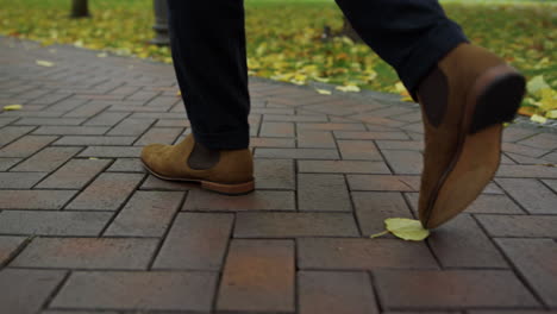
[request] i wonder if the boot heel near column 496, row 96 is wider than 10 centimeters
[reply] No.
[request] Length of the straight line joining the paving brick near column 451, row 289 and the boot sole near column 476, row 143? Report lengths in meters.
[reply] 0.193 meters.
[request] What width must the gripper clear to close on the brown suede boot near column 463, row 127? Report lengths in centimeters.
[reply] 10.4 centimeters.
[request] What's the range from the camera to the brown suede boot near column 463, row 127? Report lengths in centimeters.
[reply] 95.7 centimeters.
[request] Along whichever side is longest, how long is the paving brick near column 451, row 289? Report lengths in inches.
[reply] 7.9 inches.
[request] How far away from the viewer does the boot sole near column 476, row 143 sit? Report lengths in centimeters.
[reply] 96.9 centimeters.
